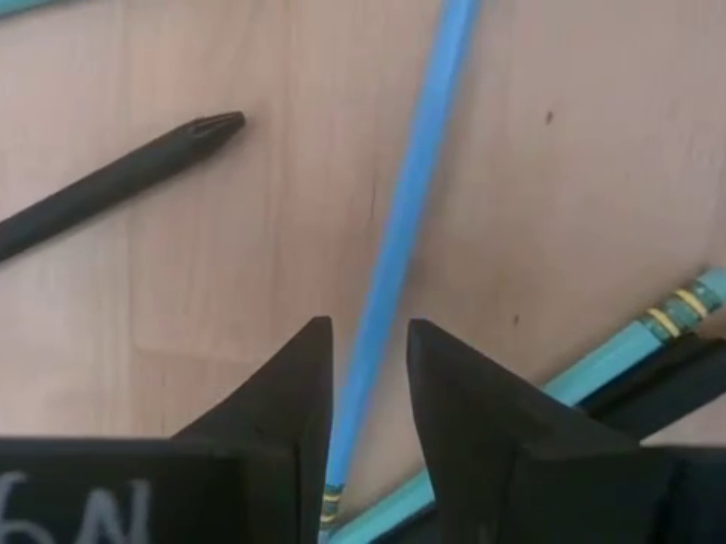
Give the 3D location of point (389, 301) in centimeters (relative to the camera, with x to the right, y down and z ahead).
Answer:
(0.6, 0.7, 12.3)

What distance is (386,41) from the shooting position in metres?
0.112

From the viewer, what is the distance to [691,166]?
0.110 metres

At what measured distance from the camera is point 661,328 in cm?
11.5

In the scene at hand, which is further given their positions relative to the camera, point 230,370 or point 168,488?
point 230,370

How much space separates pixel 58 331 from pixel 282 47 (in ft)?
0.344

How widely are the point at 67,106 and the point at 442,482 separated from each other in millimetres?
130

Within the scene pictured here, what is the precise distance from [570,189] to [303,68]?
6.8 centimetres

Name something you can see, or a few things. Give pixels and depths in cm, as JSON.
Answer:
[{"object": "light blue pencil", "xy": [404, 227], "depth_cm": 12.0}, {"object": "black pen", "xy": [46, 219], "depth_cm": 12.5}]

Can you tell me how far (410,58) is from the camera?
113 mm

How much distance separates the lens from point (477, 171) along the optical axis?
116 mm

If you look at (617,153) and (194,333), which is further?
(194,333)

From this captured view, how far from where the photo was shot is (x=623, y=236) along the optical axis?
115 mm

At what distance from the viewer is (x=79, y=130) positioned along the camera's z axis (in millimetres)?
126

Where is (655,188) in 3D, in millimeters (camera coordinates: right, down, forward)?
(64, -18, 112)

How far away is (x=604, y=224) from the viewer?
0.115 meters

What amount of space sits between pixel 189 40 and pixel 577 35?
0.294 feet

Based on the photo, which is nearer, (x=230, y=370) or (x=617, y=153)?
(x=617, y=153)
